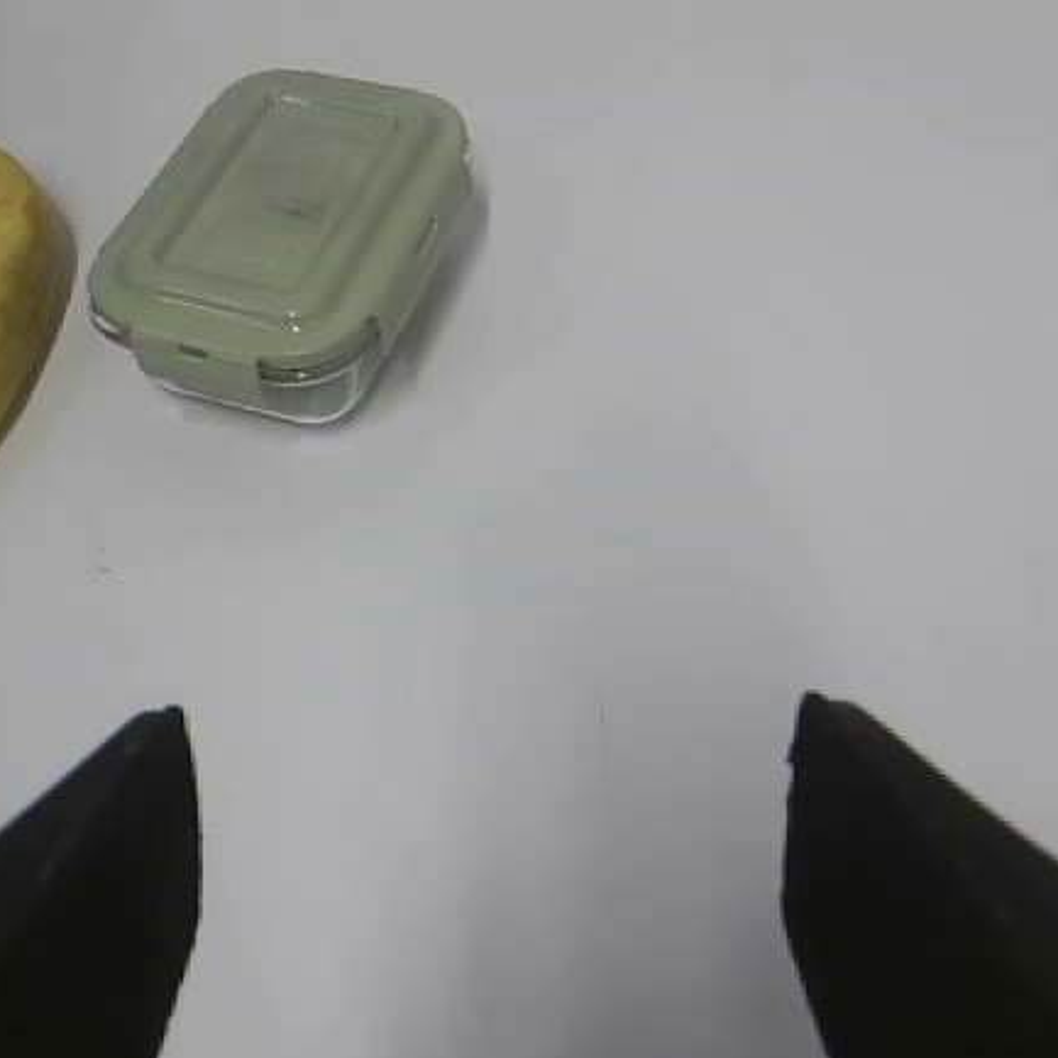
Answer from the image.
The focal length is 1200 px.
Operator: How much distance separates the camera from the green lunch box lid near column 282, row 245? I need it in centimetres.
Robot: 40.1
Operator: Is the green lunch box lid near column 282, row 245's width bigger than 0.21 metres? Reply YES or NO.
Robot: NO
